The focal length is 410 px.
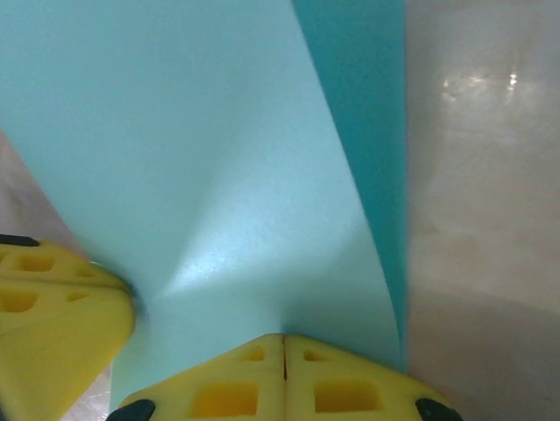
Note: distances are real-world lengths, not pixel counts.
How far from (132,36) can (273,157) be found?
0.047 m

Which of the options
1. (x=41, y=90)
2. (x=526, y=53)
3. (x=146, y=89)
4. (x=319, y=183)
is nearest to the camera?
(x=526, y=53)

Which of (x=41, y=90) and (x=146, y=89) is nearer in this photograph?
(x=146, y=89)

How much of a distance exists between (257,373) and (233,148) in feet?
0.148

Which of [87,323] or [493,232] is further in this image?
[87,323]

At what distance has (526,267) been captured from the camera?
0.197ft

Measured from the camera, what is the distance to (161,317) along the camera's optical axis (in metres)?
0.122

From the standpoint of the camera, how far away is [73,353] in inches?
4.18

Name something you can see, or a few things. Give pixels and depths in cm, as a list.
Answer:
- paper (155, 102): 9.8 cm

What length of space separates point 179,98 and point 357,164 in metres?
0.046

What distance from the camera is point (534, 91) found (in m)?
0.053

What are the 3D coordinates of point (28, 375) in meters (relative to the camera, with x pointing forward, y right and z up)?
(0.097, -0.059, -0.039)

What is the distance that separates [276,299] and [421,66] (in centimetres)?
5.7

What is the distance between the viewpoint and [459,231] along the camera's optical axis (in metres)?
0.064

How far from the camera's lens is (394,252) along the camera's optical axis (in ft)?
0.235

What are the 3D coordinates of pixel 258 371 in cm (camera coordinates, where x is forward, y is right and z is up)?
(7.4, -0.4, -2.9)

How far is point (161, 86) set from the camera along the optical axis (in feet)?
0.312

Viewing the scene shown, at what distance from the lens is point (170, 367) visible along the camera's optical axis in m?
0.128
